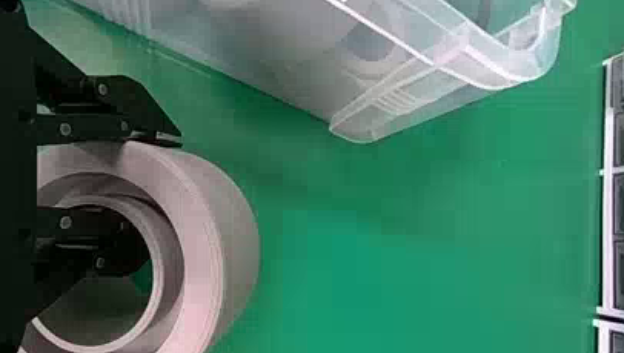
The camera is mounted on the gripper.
Q: Distance from the point at (583, 122) to the point at (567, 56) (cm)?
A: Close to 8.8 cm.
Q: Find the depth of the point at (583, 122). Give it in cm.
A: It's 40.2 cm away.
Q: Work out how far the point at (577, 286) is from the point at (570, 52). Give it in cm.
A: roughly 29.1 cm
Q: How do the point at (514, 315) and the point at (351, 306) compare, which is closer to the camera?
A: The point at (351, 306) is nearer.
Q: What's the camera depth reading for the point at (577, 286) (cm)?
A: The camera is 34.4 cm from the point at (577, 286).
